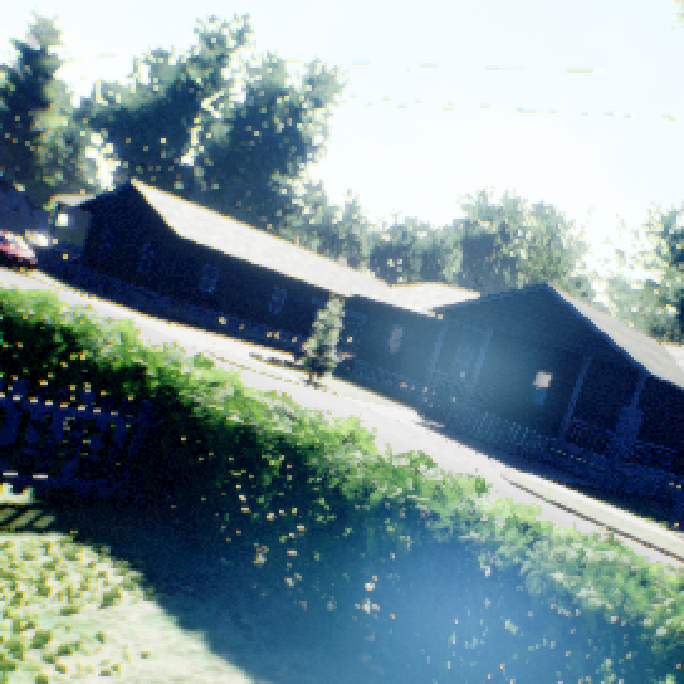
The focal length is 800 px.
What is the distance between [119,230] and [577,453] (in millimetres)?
33739

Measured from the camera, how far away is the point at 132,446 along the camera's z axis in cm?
977

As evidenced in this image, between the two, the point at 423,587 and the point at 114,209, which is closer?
the point at 423,587

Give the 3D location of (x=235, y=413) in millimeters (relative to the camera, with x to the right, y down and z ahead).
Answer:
(-1090, 801, 8759)

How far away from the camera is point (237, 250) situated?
165 feet

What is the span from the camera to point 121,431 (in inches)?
380

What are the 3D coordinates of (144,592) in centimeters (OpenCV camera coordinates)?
(-177, 230, 740)

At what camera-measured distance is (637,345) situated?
3181 cm

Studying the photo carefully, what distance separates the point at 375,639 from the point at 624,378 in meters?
29.5

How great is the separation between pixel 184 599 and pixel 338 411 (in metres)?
19.4

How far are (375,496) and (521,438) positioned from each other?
24510mm

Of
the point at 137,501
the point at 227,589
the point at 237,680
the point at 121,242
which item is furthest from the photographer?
the point at 121,242

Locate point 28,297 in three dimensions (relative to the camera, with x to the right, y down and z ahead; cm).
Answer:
(-470, -55, 1354)

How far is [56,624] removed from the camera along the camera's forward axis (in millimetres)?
6246

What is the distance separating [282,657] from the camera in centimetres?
671

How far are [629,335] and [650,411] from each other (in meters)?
3.33

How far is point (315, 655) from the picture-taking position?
6933 mm

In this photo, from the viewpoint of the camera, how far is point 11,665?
547 cm

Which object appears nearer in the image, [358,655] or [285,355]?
[358,655]

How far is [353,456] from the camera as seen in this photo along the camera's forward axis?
7444mm

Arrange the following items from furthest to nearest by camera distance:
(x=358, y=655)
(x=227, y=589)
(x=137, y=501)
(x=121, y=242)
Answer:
1. (x=121, y=242)
2. (x=137, y=501)
3. (x=227, y=589)
4. (x=358, y=655)

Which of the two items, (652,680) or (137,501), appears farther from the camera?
(137,501)

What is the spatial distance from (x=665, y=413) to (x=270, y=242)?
31.5m
